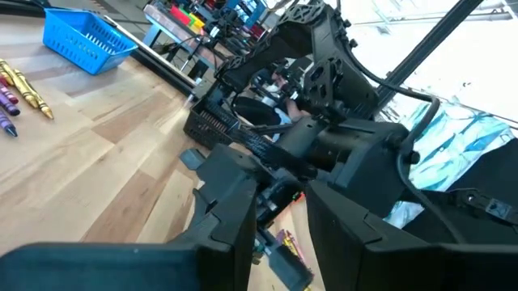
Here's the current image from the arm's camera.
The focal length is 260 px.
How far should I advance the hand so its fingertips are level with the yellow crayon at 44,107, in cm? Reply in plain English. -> The gripper's remaining advance to be level with the yellow crayon at 44,107 is 22.2 cm.
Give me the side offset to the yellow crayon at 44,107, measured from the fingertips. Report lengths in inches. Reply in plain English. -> Taken left-right from the claw, the yellow crayon at 44,107 is located 11.1 in left.
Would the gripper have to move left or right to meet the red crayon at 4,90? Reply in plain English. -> The red crayon at 4,90 lies to the gripper's left.
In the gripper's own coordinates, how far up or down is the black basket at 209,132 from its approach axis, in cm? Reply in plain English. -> The gripper's vertical error to the black basket at 209,132, expressed in its own frame, is 9.7 cm down.
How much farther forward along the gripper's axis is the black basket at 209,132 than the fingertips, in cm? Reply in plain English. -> Depth-wise, along the approach, the black basket at 209,132 lies in front of the fingers by 41.4 cm.
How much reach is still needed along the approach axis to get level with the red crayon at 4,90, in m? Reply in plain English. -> Measured along the approach axis, the fingertips are short of the red crayon at 4,90 by 0.210 m.
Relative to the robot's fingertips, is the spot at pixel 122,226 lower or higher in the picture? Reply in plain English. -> The spot at pixel 122,226 is lower in the picture.
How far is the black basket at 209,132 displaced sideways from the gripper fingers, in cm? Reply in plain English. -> The left/right displacement of the black basket at 209,132 relative to the tool tip is 11.7 cm left.
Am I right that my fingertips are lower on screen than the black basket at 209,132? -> Yes.
